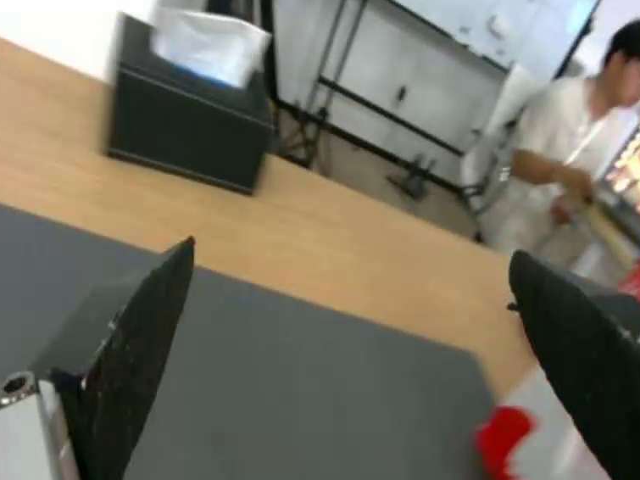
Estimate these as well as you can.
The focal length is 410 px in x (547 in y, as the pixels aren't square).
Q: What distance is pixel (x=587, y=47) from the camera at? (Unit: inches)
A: Around 114.3 inches.
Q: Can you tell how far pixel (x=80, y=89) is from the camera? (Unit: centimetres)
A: The camera is 56.8 centimetres from pixel (x=80, y=89).
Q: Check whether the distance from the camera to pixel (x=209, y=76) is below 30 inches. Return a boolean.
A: true
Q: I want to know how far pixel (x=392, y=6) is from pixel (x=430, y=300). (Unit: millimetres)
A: Best guess: 2539 millimetres.
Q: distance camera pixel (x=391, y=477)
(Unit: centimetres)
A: I'd estimate 39.6 centimetres.
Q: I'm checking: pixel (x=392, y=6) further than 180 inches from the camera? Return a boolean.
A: false
